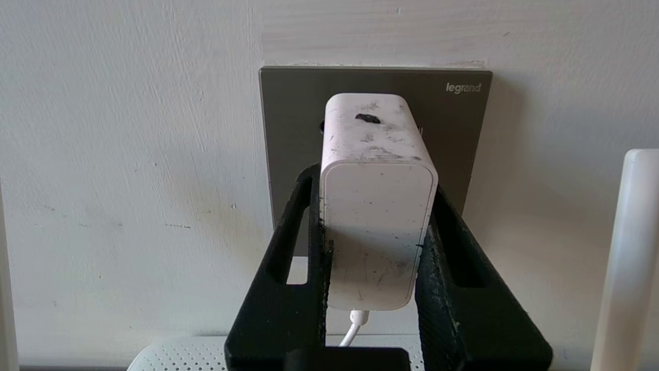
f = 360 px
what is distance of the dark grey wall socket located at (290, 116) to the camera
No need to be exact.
roughly 6 in

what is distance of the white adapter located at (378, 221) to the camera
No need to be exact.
roughly 4 in

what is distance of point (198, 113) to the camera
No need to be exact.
roughly 7 in

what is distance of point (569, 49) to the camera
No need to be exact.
roughly 6 in

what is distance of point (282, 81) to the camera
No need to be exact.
roughly 6 in

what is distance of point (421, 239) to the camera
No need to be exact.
roughly 4 in

